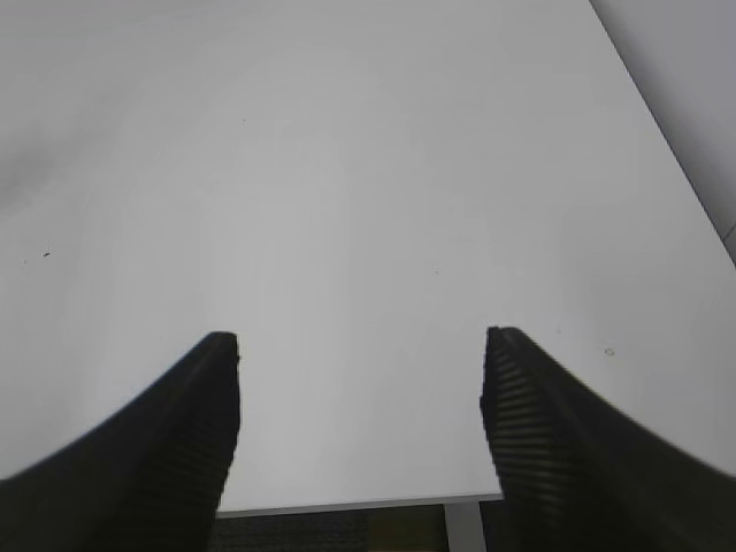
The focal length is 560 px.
Q1. Which one's nearer, the point at <125, 183> or the point at <30, 331>?
A1. the point at <30, 331>

Q2. Which one's nearer, the point at <682, 299> or the point at <717, 163>?
A2. the point at <682, 299>

Q3. Which one's nearer, the point at <414, 503> or the point at <506, 297>?
A3. the point at <414, 503>

Q4. Tell me how far into the scene the point at <715, 420> sits, measured from the camera.
A4. 0.353m

Q5. Taking depth into account, what's the distance between the point at <506, 297> and the point at <717, 163>?
A5. 0.241m

